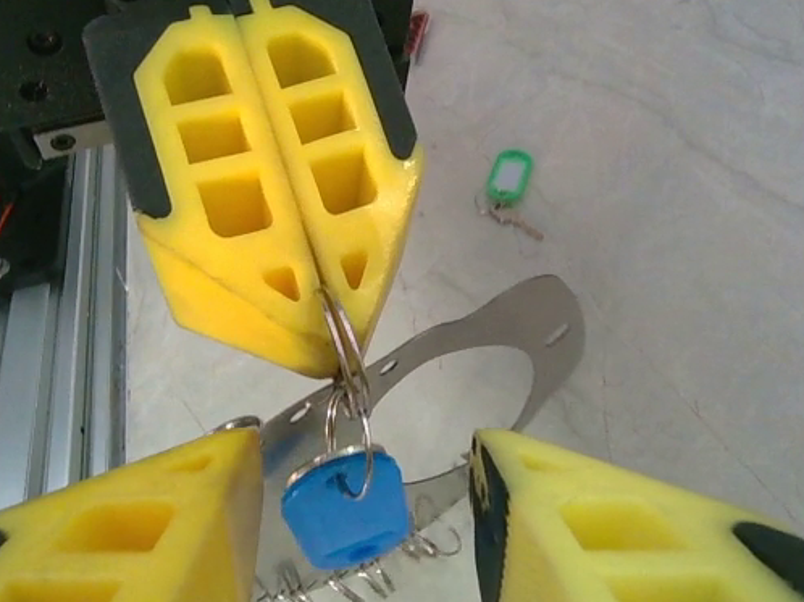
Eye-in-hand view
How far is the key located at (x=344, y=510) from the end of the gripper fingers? approx. 1.3 cm
